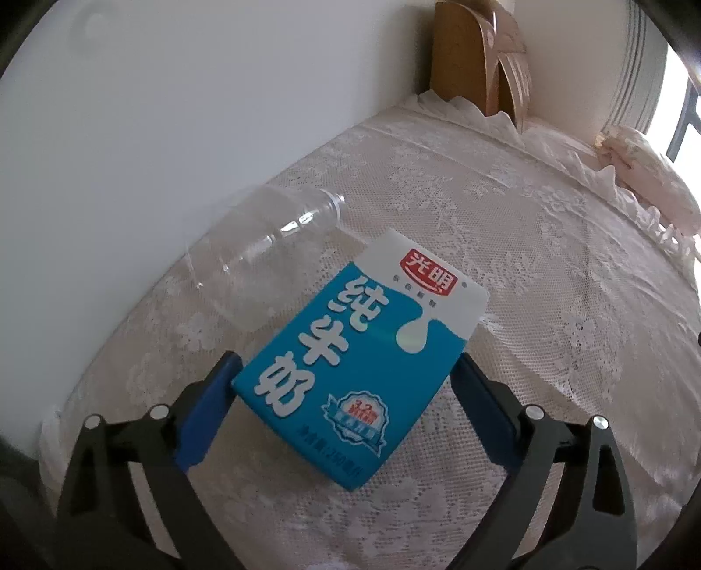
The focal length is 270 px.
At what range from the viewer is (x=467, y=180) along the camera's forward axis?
8.79 inches

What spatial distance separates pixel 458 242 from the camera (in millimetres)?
181

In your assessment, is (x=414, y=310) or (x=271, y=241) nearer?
(x=414, y=310)

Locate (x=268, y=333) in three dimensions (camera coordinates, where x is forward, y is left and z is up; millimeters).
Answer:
(149, 44, -27)

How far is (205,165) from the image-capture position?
0.17 metres

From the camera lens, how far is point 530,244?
0.582ft

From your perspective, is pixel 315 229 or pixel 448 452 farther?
pixel 315 229

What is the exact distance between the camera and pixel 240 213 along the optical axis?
20.8 cm

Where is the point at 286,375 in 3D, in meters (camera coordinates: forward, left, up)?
(0.091, 0.021, -0.032)

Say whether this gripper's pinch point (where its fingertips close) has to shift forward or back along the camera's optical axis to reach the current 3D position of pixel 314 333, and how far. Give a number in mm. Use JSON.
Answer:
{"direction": "back", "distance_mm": 30}

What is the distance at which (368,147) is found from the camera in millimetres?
258

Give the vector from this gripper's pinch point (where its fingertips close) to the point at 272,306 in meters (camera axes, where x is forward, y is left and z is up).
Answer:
(0.028, 0.044, 0.022)

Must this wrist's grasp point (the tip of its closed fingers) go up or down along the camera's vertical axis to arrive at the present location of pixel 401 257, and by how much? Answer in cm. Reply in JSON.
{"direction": "up", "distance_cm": 4.8}

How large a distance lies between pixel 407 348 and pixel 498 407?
0.132 ft

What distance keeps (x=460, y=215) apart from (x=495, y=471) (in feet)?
0.59

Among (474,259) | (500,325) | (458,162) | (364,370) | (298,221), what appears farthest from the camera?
(458,162)

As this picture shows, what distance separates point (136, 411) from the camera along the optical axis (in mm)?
120

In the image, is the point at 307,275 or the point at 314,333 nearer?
the point at 314,333

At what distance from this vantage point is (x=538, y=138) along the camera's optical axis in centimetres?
27.8

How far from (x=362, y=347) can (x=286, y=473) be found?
0.256 ft

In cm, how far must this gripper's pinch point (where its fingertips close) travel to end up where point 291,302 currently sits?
5.0

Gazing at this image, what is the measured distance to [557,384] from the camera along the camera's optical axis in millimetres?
117

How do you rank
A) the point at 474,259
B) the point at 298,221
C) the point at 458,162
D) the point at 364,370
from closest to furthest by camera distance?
the point at 364,370 → the point at 474,259 → the point at 298,221 → the point at 458,162

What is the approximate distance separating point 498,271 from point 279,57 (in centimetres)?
24.4

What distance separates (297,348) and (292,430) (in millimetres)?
30

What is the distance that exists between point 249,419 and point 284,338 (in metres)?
0.06

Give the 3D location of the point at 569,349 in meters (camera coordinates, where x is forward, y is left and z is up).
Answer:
(0.128, -0.147, -0.042)
